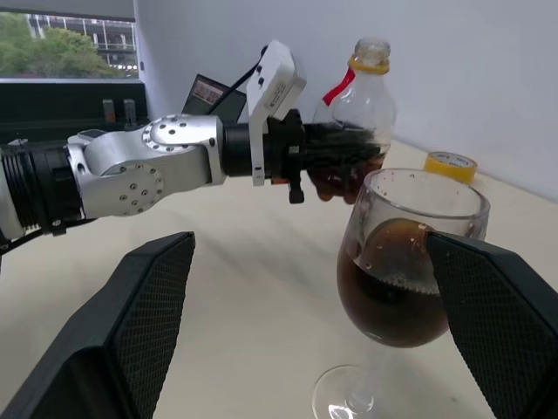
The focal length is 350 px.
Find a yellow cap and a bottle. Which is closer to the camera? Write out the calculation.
Yellow cap: pixel (459, 168), depth ≈ 60.7 cm
Bottle: pixel (359, 104), depth ≈ 27.4 cm
Compare the depths: 27.4 < 60.7
Closer: bottle
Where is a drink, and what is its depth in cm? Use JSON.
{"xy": [396, 309], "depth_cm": 17.0}
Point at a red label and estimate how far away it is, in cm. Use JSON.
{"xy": [350, 76], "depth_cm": 27.0}
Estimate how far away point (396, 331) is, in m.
0.18
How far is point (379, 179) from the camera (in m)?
0.20
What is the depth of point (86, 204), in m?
0.26
